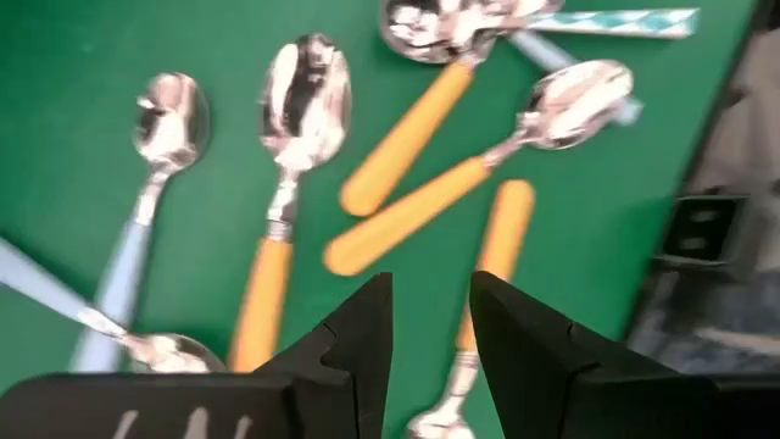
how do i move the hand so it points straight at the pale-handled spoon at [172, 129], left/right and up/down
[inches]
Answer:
left: 4.3 inches, up: 1.4 inches
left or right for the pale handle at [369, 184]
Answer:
left
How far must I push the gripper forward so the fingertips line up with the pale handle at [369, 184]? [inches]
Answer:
3.8 inches
